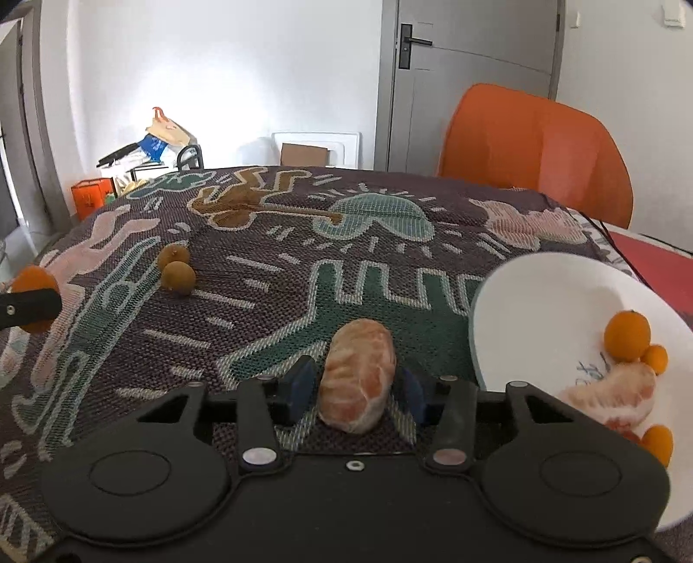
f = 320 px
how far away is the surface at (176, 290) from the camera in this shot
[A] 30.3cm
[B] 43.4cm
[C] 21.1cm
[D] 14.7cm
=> C
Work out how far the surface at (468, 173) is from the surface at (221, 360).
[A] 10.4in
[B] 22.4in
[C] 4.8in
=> B
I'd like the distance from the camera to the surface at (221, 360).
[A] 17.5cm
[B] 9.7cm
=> A
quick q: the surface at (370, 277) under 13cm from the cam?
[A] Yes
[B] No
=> B
